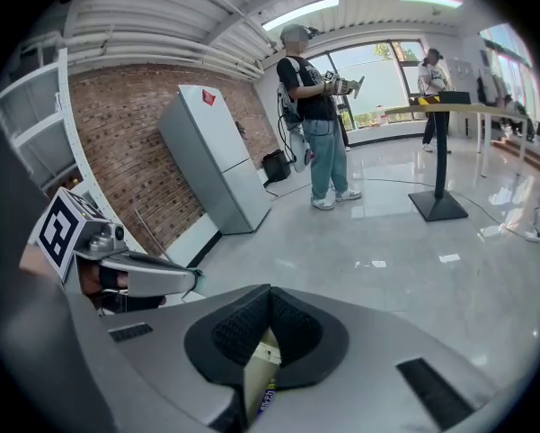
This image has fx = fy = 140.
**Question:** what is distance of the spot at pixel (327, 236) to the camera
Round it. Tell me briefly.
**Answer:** That's 94 centimetres.

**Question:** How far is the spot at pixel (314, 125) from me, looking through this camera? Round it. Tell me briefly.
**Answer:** The depth is 85 centimetres.

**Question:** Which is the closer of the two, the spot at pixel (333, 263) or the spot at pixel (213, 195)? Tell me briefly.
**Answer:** It looks like the spot at pixel (333, 263) is nearer.

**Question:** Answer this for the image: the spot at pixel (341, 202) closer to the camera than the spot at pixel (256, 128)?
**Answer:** Yes

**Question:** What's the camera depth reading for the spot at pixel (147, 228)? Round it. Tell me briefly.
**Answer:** 94 centimetres.

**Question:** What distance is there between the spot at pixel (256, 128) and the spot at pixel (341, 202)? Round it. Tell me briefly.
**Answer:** 253 centimetres or so.

